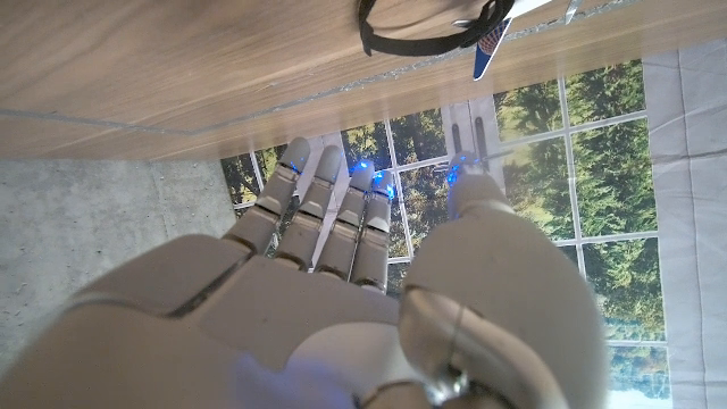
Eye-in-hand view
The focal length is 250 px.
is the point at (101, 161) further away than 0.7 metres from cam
No.
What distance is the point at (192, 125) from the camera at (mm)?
362 millimetres.
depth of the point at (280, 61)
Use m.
0.225 metres.
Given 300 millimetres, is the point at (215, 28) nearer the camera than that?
Yes.
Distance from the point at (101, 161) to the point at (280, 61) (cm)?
49.0 centimetres.
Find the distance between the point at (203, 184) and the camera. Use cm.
67.0 centimetres.
